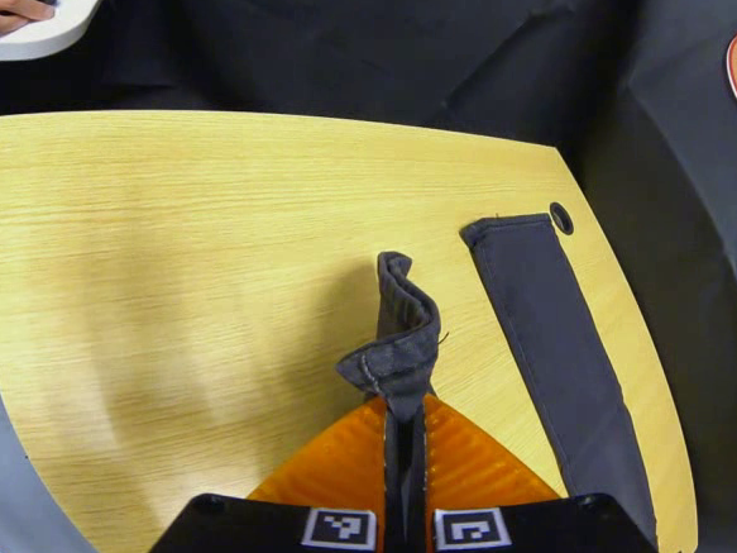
How far into the scene is the surface at (140, 282), counting from the camera, in metres? Leave out the unit. 0.201
How much larger is the depth of the surface at (585, 338) than that of the light wooden table near (175, 257), in metres? Leave out the unit. 0.215
camera to the surface at (613, 184) distance pls
(Unit: metres) Leave out the unit. 0.574
In this picture, how far from the camera is the surface at (621, 253), in metres? Leave out the unit. 0.599
Is the surface at (235, 401) nearer than 0.4m to the camera or not? Reply YES or NO. YES.
How far does the surface at (640, 260) lie from the point of view of this shot, in metres? Leave out the unit. 0.570
What depth does the camera see the surface at (414, 180) at, in metres? Leave out the unit. 0.363
